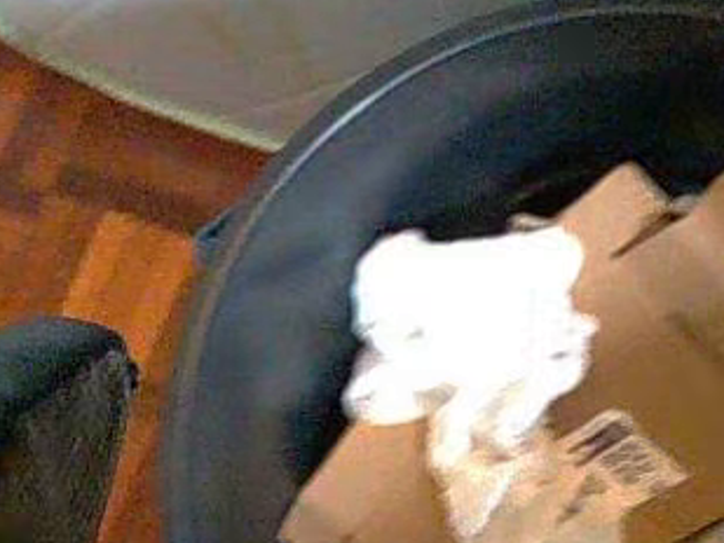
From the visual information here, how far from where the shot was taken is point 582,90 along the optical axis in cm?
35.6

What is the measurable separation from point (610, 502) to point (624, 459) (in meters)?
0.02

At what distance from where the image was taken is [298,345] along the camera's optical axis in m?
0.38

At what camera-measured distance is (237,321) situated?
0.33 meters

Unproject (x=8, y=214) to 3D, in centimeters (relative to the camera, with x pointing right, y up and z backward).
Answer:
(-25.2, 4.0, -70.6)

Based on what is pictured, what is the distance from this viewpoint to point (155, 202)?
0.67 metres

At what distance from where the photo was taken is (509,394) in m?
0.38

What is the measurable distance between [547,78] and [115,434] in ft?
0.90

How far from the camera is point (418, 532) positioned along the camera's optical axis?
0.39 metres

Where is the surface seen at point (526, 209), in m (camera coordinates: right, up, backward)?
(0.071, 0.026, -0.412)

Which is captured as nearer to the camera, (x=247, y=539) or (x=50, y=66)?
(x=247, y=539)

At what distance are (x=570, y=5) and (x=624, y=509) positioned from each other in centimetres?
20.7

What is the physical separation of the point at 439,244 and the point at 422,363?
0.171 ft

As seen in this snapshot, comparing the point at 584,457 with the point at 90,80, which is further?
the point at 90,80

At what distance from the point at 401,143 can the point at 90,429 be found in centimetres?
27.2

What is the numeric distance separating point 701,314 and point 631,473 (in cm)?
7.5

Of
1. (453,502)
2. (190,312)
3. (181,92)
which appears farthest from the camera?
(181,92)

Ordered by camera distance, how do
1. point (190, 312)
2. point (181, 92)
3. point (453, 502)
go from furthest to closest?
point (181, 92) > point (453, 502) > point (190, 312)

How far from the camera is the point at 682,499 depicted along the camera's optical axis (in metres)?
0.39

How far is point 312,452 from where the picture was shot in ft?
1.29

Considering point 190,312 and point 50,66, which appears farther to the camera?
point 50,66

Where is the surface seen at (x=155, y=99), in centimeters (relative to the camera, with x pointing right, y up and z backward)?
(-13.8, 11.4, -65.7)

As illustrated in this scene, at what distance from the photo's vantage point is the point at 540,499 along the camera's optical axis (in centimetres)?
39.0
